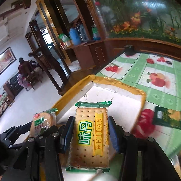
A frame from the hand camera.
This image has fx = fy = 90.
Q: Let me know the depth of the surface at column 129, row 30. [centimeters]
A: 80.9
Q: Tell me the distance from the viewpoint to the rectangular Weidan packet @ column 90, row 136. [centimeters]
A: 9.1
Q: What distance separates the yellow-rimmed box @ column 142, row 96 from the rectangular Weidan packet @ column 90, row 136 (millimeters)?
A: 143
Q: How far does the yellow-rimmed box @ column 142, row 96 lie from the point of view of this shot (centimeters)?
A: 16.4
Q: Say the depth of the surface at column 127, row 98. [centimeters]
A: 20.7
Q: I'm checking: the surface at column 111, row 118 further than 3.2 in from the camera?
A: yes
